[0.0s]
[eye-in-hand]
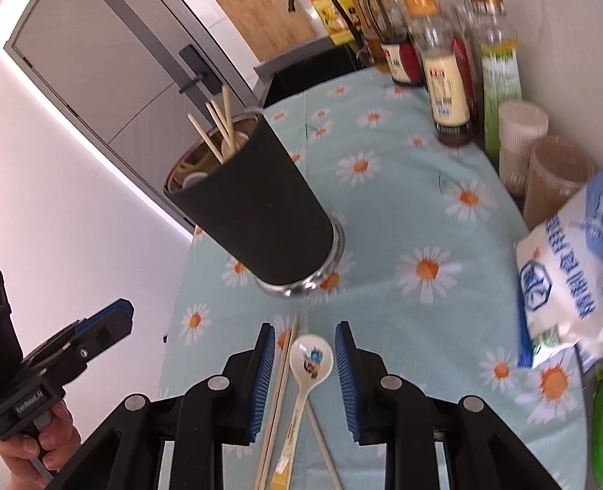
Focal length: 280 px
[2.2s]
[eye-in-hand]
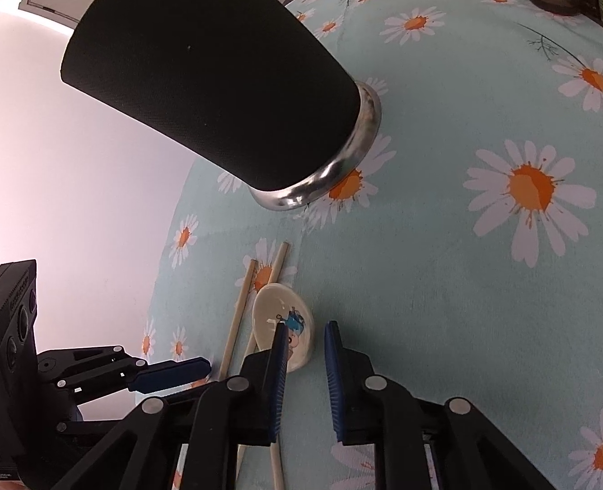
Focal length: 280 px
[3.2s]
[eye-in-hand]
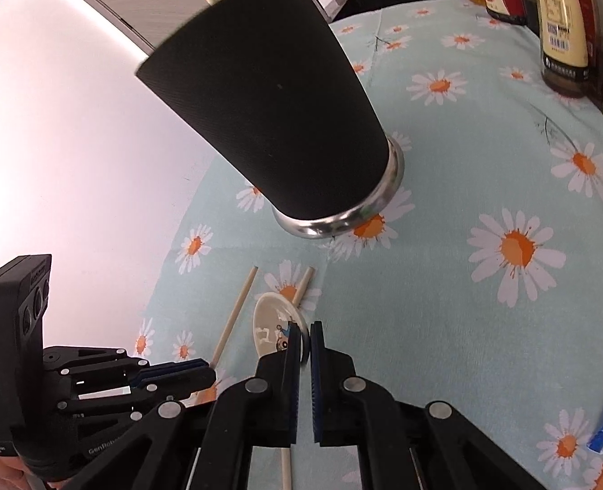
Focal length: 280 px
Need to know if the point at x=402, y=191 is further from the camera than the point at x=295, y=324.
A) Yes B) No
A
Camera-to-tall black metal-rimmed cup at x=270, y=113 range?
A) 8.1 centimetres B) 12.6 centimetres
B
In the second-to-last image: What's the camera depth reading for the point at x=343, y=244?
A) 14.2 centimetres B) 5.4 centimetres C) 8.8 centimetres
A
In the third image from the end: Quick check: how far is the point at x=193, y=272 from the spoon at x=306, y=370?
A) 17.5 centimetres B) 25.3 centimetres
B
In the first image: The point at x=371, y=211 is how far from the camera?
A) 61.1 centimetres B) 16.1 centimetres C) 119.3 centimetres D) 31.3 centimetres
D
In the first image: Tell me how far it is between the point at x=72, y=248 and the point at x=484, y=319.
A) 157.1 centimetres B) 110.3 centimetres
A
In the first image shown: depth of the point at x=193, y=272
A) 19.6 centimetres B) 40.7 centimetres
B
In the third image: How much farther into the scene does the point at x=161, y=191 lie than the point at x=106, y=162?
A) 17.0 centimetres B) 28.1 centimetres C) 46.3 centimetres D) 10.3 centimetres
B
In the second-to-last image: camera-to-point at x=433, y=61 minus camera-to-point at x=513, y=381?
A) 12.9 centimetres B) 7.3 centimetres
B
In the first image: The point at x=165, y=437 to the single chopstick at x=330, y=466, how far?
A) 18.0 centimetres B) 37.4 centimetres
A
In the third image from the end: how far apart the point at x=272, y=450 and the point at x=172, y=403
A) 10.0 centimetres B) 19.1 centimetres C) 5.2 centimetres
B
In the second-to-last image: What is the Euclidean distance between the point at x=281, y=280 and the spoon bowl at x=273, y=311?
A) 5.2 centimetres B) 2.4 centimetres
B
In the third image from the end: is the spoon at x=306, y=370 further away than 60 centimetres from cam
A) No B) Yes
A
